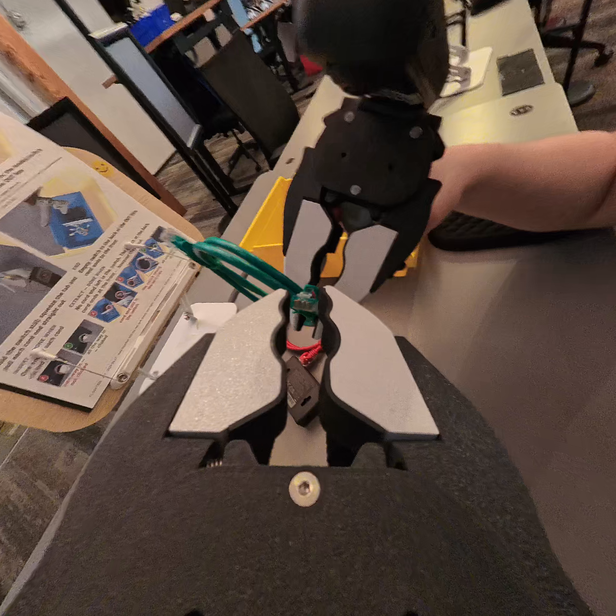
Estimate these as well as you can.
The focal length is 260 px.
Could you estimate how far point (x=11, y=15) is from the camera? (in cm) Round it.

312

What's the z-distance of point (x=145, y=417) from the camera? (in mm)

65

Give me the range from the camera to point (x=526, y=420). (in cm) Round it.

26

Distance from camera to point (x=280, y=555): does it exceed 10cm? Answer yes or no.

no

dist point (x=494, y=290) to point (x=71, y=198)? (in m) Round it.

0.58

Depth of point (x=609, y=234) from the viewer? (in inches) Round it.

12

